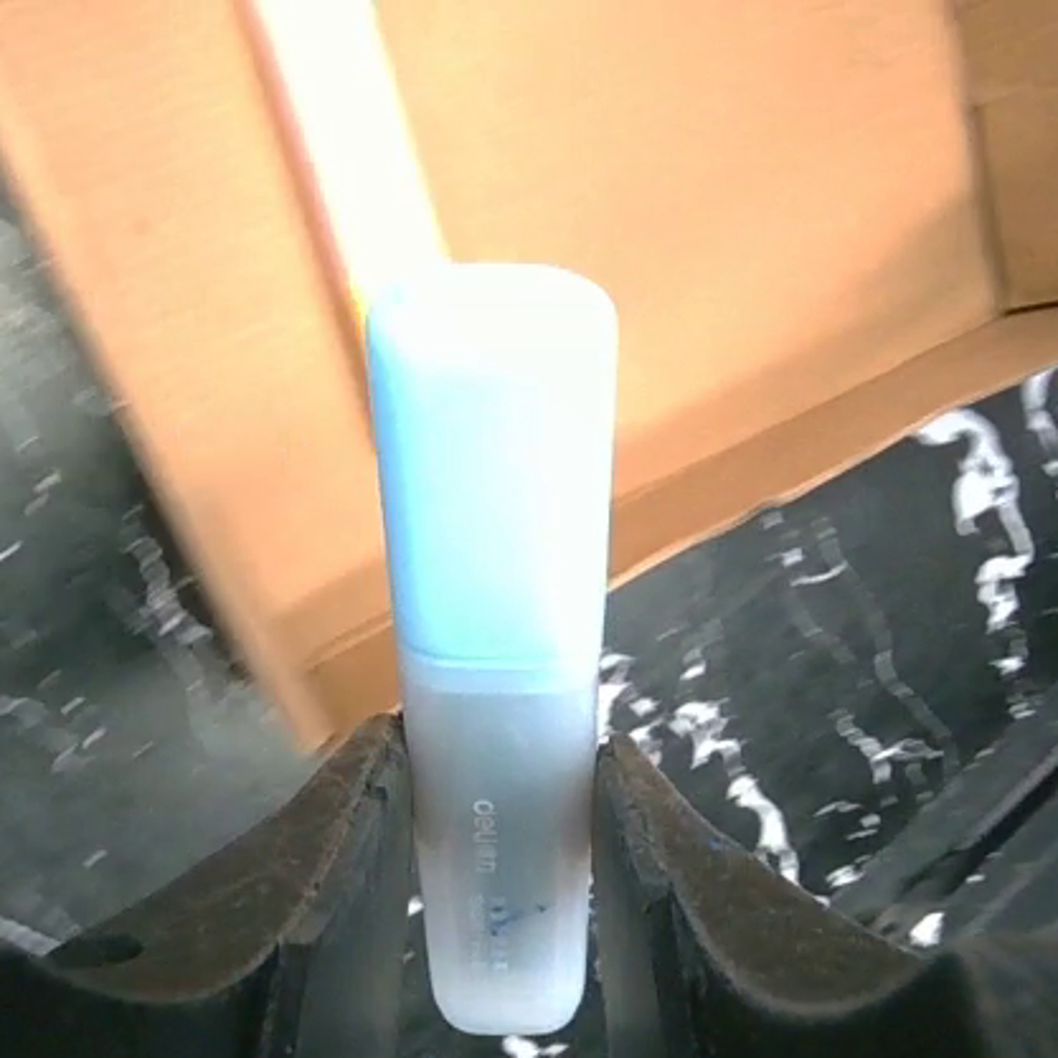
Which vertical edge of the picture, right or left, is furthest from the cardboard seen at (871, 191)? left
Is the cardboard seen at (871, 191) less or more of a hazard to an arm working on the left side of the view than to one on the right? less
